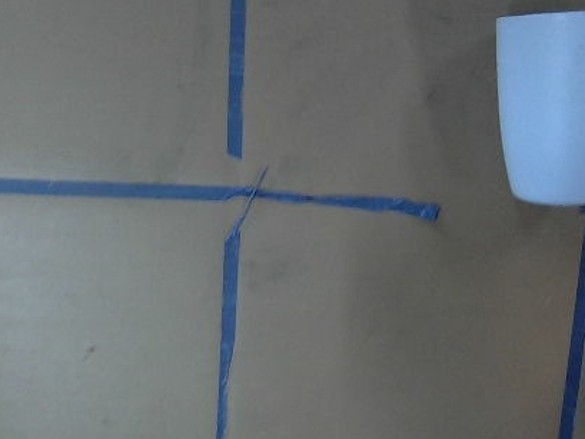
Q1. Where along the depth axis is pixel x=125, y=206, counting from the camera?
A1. 435 millimeters

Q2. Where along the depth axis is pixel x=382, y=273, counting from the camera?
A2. 446 millimeters

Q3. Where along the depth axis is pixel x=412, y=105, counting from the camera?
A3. 431 millimeters

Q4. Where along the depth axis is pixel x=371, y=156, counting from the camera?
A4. 435 millimeters

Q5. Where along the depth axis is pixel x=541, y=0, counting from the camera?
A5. 424 millimeters

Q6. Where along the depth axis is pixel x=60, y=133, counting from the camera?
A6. 426 millimeters

